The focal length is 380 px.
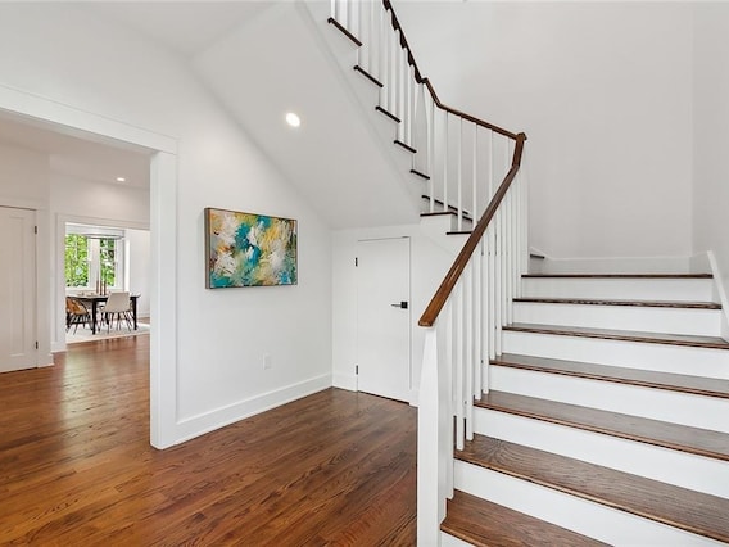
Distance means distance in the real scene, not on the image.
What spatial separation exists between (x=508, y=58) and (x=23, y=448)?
5.54m

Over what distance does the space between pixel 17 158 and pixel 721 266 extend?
23.9 feet

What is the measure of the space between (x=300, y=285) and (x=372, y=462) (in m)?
2.00

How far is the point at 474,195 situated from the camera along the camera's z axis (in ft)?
10.3

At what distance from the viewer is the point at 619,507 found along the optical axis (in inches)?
59.7

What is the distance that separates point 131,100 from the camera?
8.62ft

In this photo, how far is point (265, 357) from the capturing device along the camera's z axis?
367 centimetres

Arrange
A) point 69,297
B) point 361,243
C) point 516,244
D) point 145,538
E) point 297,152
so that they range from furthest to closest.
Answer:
point 69,297, point 361,243, point 297,152, point 516,244, point 145,538

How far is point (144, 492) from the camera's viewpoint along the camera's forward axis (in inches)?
88.0

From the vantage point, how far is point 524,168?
299cm

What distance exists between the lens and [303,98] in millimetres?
2876

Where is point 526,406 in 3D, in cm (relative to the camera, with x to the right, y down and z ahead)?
(85, 70, 205)

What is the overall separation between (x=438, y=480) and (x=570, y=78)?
3.85 meters

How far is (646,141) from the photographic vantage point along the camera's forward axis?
3.48 meters

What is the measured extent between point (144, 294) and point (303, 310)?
28.7 ft

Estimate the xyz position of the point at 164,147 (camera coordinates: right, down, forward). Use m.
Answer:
(-1.52, -0.96, 2.81)

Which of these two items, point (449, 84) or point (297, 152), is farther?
point (449, 84)

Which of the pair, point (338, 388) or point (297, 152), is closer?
point (297, 152)

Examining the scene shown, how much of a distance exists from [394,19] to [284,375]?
3.39m

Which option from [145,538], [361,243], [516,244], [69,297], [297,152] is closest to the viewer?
[145,538]

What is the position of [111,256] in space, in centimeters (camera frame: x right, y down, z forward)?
(-740, -50, 1073)

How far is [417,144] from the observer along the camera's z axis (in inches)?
164

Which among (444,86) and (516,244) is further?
(444,86)
